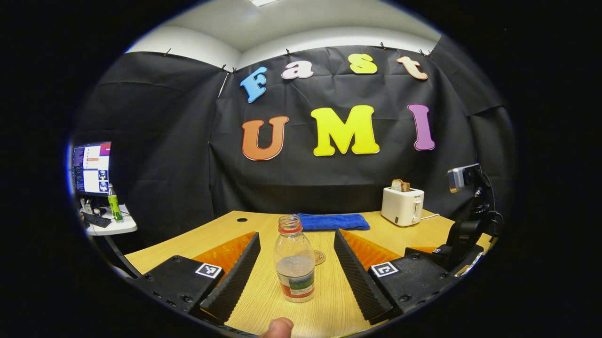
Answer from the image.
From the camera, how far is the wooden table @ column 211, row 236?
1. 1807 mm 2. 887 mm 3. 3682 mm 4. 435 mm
4
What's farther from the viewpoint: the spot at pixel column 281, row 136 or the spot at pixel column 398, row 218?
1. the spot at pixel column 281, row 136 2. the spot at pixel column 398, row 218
1
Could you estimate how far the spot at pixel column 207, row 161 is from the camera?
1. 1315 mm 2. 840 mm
2
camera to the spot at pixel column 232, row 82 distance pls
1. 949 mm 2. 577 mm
1
